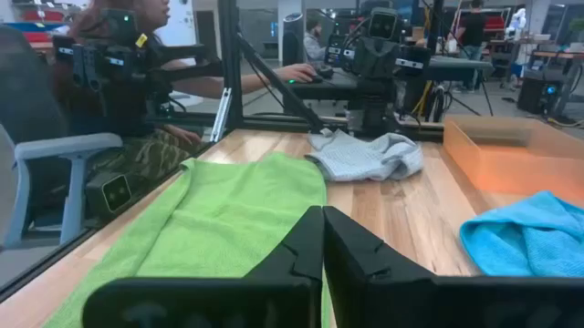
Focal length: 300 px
Is the camera more than 20 centimeters away from pixel (287,202)?

Yep.

I want to know how far pixel (194,171) is from the camera. Answer in centimeters. No need to be exact. Number only.

52

Give me the depth of pixel (243,256). Answer in centimeters. No need to be exact. Number only.

34

Find the distance between pixel (179,87) and the camera. Answer in centimeters. No need to be exact. Number only.

92

